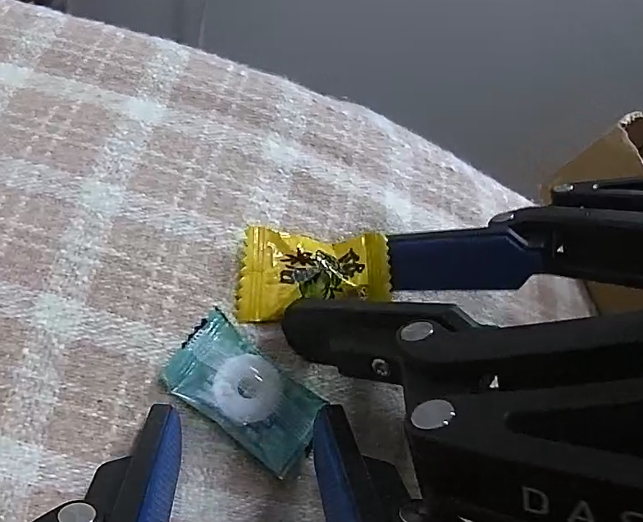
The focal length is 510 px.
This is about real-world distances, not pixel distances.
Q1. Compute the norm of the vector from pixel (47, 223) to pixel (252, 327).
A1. About 6cm

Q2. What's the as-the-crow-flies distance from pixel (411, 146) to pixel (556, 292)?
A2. About 9cm

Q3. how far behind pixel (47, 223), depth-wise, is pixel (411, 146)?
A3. About 9cm

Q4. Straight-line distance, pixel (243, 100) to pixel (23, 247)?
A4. About 9cm

